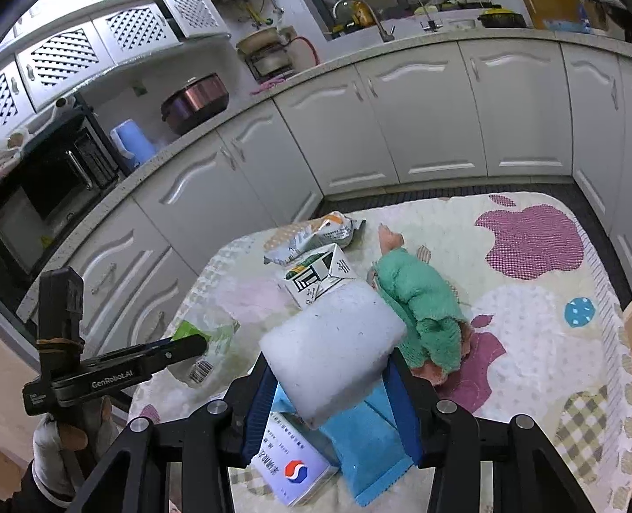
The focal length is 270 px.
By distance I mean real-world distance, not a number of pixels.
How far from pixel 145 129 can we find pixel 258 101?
22.70 inches

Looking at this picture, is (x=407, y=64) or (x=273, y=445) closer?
(x=273, y=445)

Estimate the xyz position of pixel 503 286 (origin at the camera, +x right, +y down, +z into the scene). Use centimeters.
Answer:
(16.6, 2.3, 19.9)

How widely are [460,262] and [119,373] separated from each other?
12.09 inches

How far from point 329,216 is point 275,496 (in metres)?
0.280

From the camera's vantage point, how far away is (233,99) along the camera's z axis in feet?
5.004

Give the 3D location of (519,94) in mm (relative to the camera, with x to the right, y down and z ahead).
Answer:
(816, -708, 732)

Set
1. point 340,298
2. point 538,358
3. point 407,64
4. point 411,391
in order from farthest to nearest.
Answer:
point 407,64 → point 538,358 → point 340,298 → point 411,391

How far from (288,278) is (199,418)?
0.131 metres

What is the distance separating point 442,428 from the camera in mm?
61

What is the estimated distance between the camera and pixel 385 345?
0.335 ft

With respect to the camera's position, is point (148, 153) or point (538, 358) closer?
point (538, 358)

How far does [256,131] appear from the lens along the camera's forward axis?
44.17 inches

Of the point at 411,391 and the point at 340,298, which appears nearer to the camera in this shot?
the point at 411,391

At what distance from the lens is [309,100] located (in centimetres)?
116.1

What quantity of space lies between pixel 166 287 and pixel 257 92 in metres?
1.039

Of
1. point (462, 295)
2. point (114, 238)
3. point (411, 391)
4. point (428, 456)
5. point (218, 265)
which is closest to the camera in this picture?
point (428, 456)

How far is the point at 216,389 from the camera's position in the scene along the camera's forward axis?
0.841ft

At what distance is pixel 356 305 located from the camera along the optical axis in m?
0.112

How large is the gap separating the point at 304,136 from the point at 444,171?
28.38 inches

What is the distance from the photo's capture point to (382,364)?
0.334ft

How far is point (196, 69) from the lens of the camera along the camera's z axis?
127.5 cm

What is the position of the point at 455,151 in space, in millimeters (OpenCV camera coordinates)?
(635, -505, 1080)
